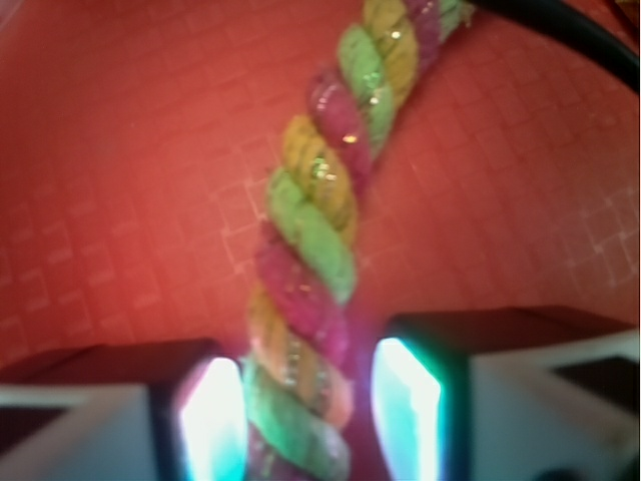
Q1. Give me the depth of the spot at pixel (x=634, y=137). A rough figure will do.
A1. 7cm

